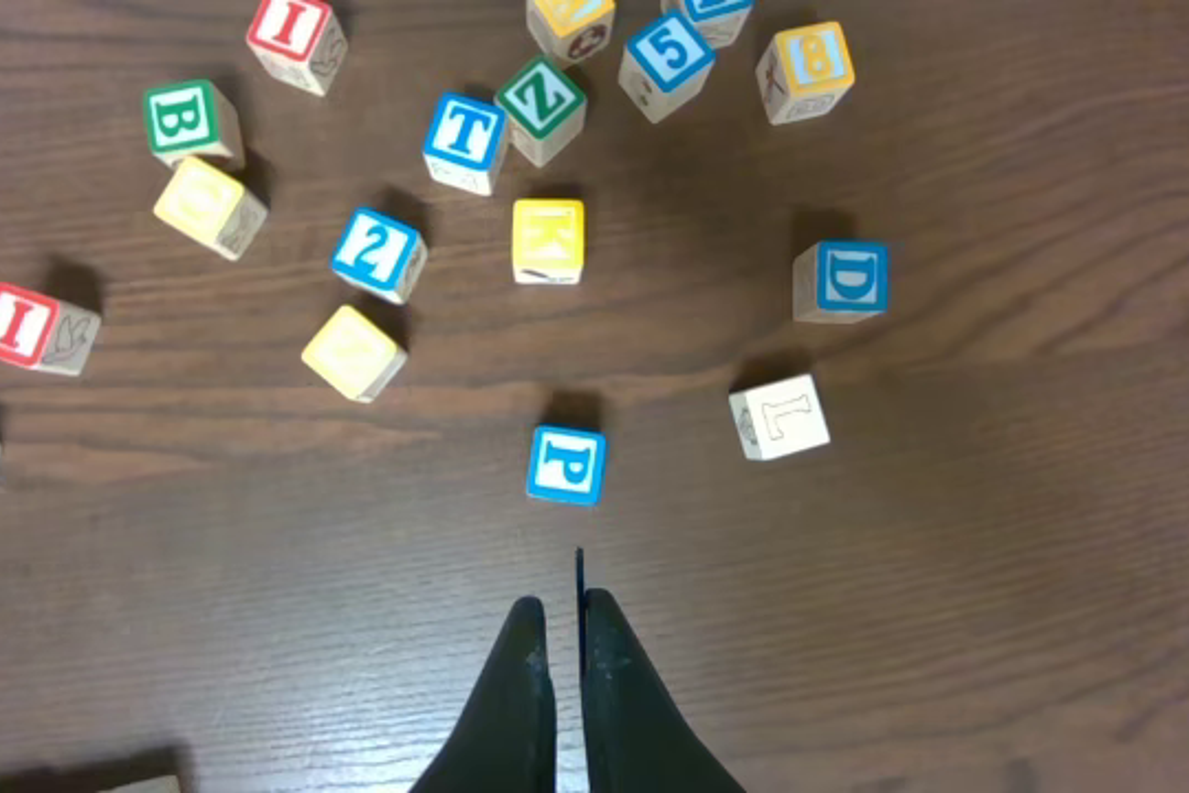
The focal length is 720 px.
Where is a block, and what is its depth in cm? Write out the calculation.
Location: (208, 208)
Edge pixels: (194, 239), (231, 177)
Size in the image = √((231 − 194)² + (239 − 177)²) = 72 px
Physical size ≈ 3.1 cm
Distance = focal length × physical size ÷ size in the image = 720 × 3.1 ÷ 72 = 31.0 cm
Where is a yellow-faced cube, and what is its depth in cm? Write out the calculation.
Location: (549, 219)
Edge pixels: (514, 241), (584, 241)
Size in the image = 584 − 514 = 70 px
Physical size ≈ 3.0 cm
Distance = focal length × physical size ÷ size in the image = 720 × 3.0 ÷ 70 = 30.9 cm
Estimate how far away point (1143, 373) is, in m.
0.340
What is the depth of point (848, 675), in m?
0.326
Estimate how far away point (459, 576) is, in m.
0.326
